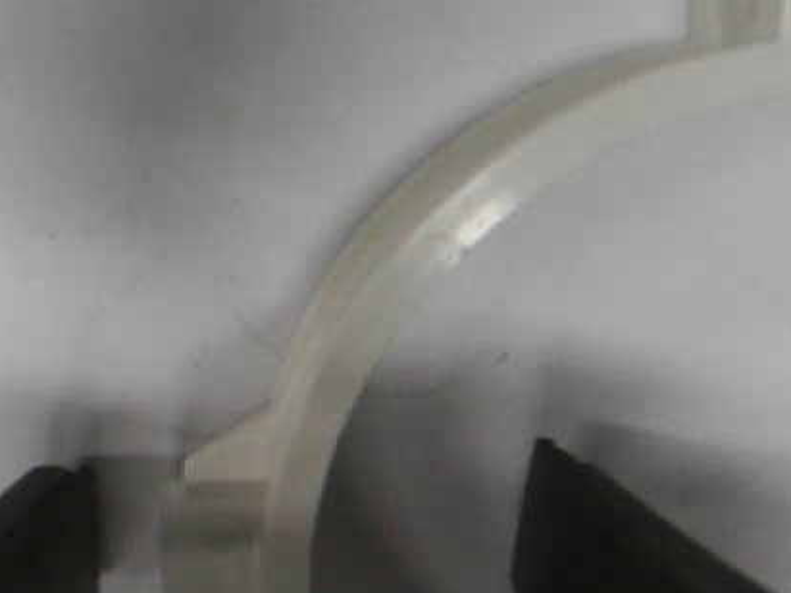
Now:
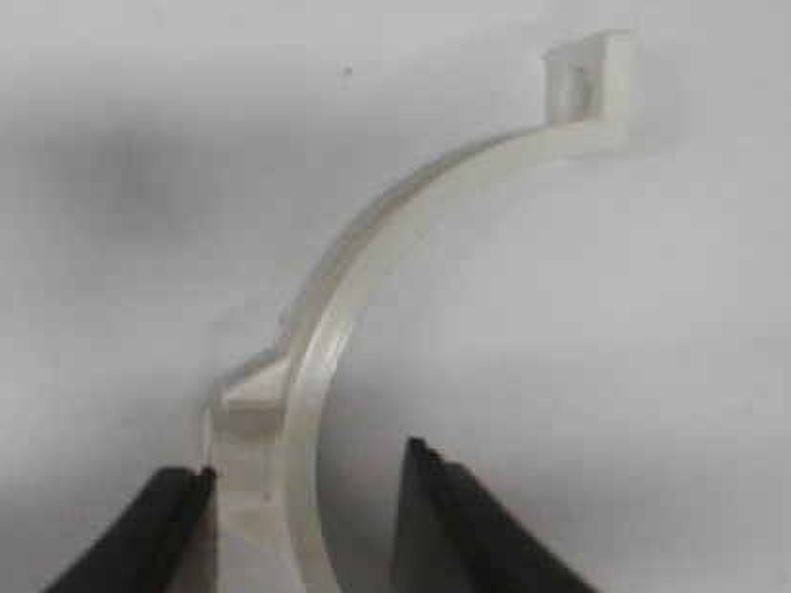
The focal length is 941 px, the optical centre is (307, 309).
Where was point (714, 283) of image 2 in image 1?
out of view
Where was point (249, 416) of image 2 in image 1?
moved
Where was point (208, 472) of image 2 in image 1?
on the gripper
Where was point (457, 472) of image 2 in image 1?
on the gripper
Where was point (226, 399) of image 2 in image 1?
moved
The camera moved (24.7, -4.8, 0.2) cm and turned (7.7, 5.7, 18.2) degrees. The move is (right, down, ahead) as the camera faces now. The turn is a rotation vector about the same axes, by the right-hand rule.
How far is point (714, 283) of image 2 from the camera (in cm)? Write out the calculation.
Same point in image 1: out of view, so can't triangulate
Estimated depth ≈ 20.0 cm
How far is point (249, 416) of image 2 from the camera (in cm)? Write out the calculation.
Same point in image 1: it moved, so can't triangulate
Estimated depth ≈ 16.4 cm
